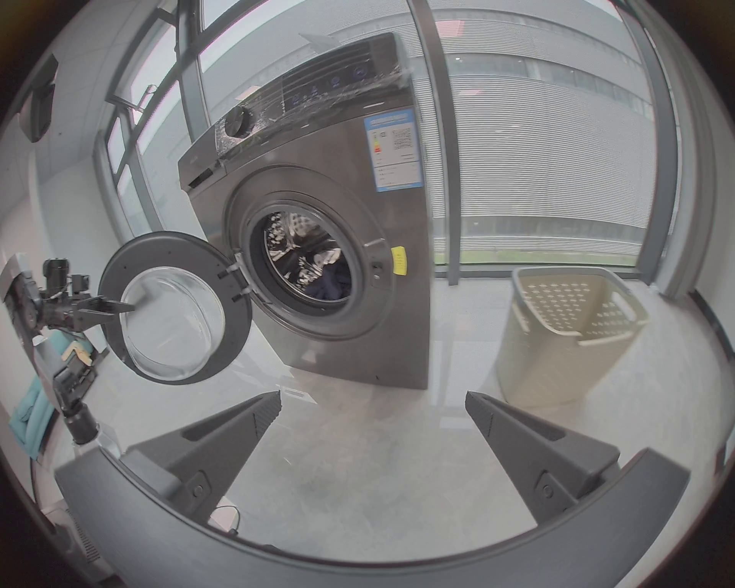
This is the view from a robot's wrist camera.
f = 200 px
Prompt: Is it the spot at <521, 224> or the spot at <206, 343> that's farther from the camera?
Response: The spot at <521, 224>.

Prompt: Is it the spot at <486, 176> or the spot at <530, 281> that's farther from the camera?
Response: The spot at <486, 176>.

Prompt: Is it the spot at <368, 307> or the spot at <284, 184> that's farther from the camera?
Response: The spot at <368, 307>.

Prompt: I'd like to know the distance between the spot at <521, 224> and the spot at <206, 343>. Answer in centimetres. Round it. Spell it out.
Response: One hundred forty-three centimetres.

